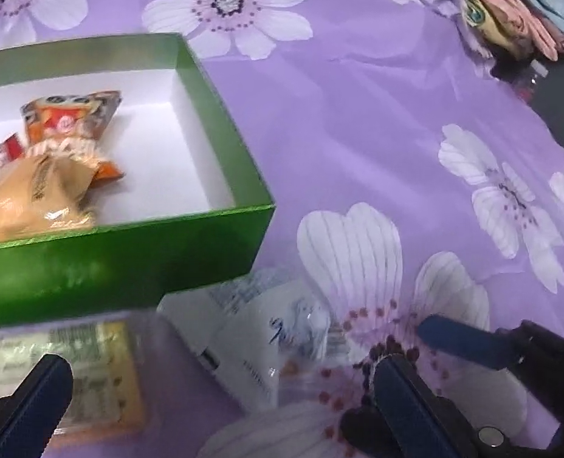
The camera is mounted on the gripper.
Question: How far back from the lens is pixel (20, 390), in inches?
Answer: 2.8 in

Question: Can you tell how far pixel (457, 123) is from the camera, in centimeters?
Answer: 47.8 cm

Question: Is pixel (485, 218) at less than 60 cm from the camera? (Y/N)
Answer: Y

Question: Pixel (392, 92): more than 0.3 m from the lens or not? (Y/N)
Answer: Y

